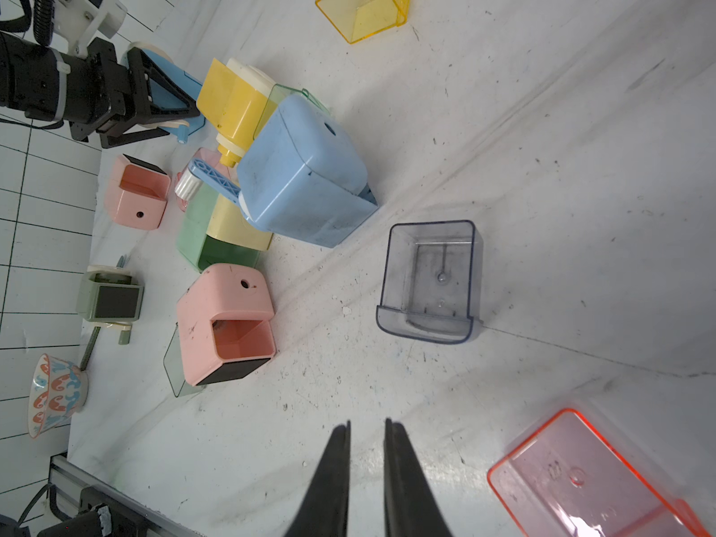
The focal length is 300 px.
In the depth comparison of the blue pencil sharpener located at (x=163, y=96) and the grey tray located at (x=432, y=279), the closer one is the grey tray.
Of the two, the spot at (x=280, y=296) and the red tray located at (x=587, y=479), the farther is the spot at (x=280, y=296).
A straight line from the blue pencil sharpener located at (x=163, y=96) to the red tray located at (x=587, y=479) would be 46.9 centimetres long.
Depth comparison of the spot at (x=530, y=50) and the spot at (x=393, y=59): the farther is the spot at (x=393, y=59).
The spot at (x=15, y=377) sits 55.2 centimetres from the camera.
